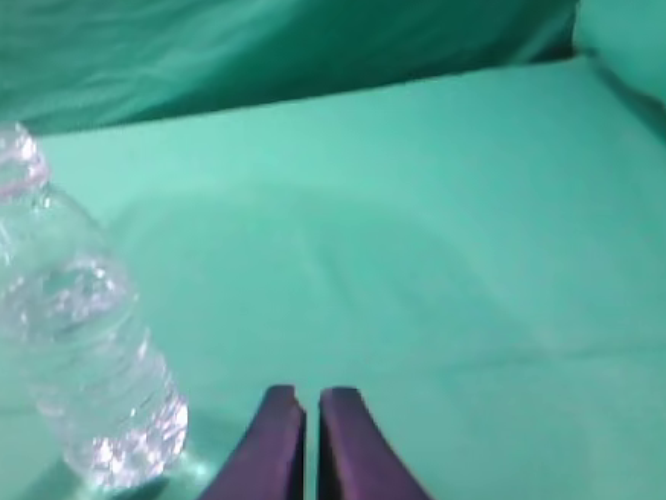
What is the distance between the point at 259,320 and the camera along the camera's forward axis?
43.8 cm

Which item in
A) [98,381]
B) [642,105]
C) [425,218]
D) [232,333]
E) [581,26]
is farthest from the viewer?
[581,26]

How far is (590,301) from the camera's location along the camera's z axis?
0.407m

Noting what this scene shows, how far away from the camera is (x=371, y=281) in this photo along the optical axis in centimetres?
45.0

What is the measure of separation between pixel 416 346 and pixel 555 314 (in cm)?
7.6

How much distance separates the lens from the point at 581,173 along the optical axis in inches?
19.93

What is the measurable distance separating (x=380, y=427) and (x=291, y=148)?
11.67 inches

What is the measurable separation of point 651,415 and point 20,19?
0.614m

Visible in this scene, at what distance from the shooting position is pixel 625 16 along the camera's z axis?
1.828 feet

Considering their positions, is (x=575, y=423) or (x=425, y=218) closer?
(x=575, y=423)

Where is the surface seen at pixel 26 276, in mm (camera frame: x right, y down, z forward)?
(-114, 10, 278)

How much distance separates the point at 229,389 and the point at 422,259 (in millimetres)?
143

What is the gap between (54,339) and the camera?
0.289 metres

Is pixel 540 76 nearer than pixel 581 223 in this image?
No

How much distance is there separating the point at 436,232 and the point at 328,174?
0.377ft

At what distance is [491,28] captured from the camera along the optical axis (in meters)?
0.686

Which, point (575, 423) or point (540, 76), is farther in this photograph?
point (540, 76)

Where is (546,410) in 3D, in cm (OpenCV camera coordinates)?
(9.9, 7.4, 35.5)

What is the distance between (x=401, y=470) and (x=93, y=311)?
0.229 metres

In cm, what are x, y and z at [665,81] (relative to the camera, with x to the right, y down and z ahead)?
(22.4, -11.4, 51.0)

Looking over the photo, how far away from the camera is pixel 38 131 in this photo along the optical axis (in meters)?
0.734

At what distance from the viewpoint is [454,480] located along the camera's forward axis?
0.332m

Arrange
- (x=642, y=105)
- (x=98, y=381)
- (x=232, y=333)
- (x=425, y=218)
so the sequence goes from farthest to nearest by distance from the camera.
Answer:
(x=642, y=105)
(x=425, y=218)
(x=232, y=333)
(x=98, y=381)
